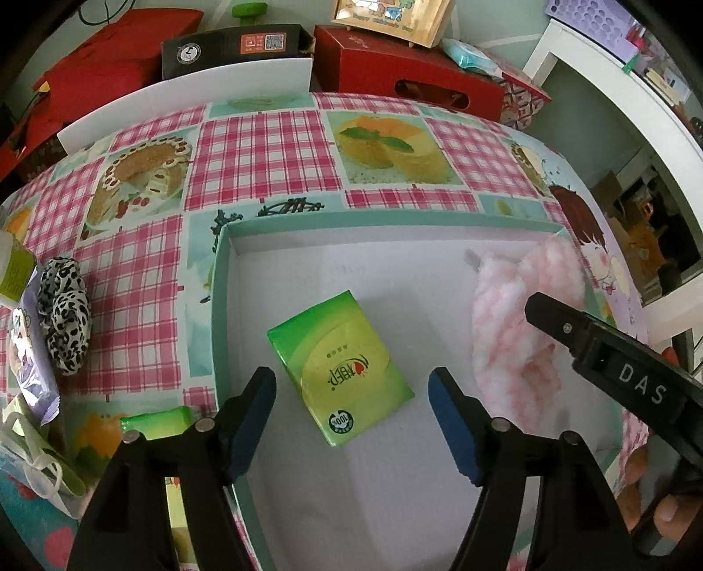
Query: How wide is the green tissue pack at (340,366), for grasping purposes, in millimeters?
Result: 45
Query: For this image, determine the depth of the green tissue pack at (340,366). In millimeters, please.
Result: 120
